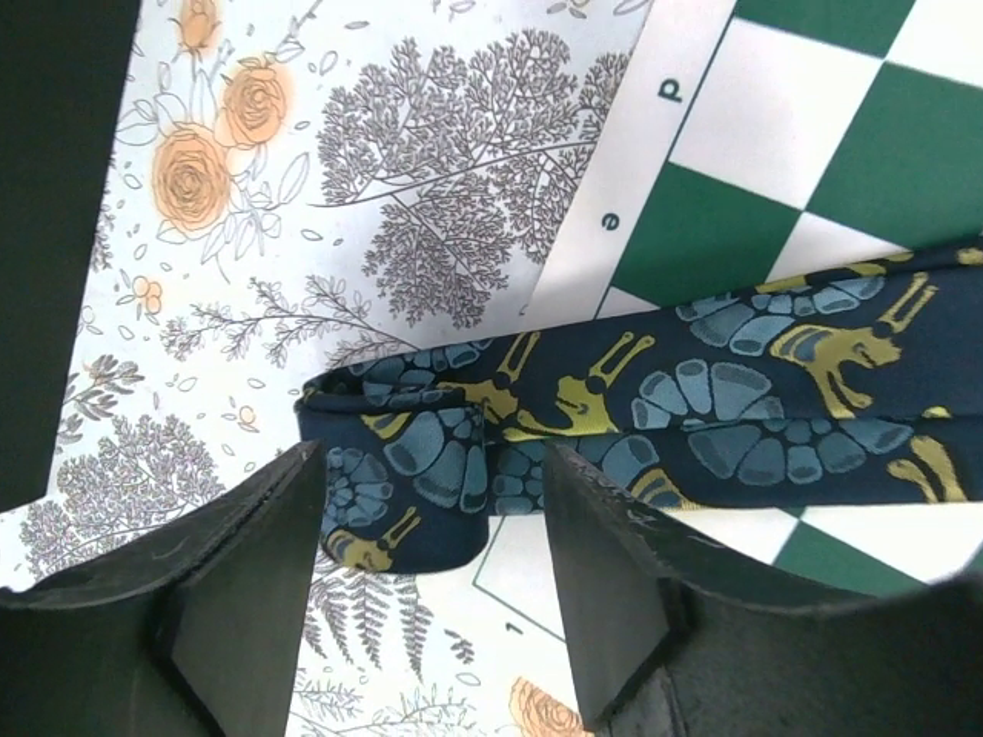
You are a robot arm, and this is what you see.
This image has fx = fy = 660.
- Side offset from my fingertips to the navy floral-print fabric necktie located at (871,383)? Reply in plain English.
- Approximately 106 millimetres to the right.
- Does the green-and-white chequered board located at (834,131) lie left or right of the jaws? Reply in plain English.
- Easy: right.
- How far does the TCP still need to travel forward to reach the level of the navy floral-print fabric necktie located at (871,383)? Reply in plain English.
- 18 millimetres from the fingertips.
- If the end effector travels 100 millimetres straight along where it's pointed, does it stop short of the green-and-white chequered board located at (834,131)? Yes or no?
- No
